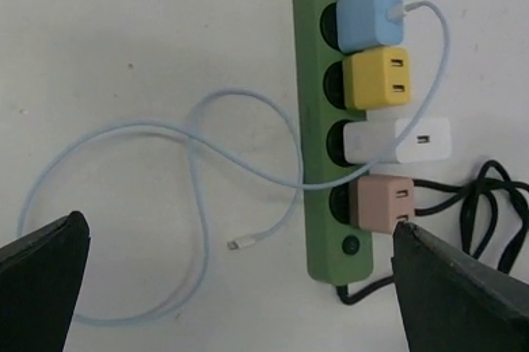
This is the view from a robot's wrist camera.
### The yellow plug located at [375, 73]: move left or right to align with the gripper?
Left

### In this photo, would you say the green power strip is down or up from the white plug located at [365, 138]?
Down

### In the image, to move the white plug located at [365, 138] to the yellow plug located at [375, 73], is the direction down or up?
Up

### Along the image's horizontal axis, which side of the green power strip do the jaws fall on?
Left

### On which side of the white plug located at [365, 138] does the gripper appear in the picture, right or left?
Left

